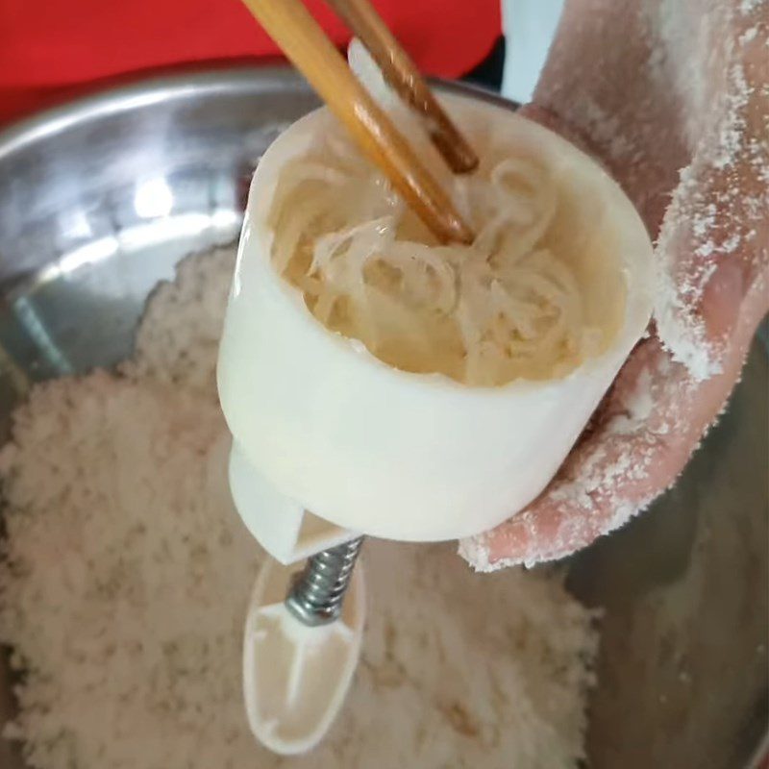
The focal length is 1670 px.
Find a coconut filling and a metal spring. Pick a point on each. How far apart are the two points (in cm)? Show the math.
Coconut filling: pixel (452, 287), depth: about 22.1 cm
Metal spring: pixel (323, 584), depth: about 30.9 cm
Difference across the image: about 5.4 cm
Depth difference = 30.9 - 22.1 = 8.8 cm
Distance = sqrt(difference across the image^2 + depth difference^2) = sqrt(5.4^2 + 8.8^2) = 10.3 cm
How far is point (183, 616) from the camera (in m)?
0.35
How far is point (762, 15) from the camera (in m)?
0.25
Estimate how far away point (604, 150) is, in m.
0.29
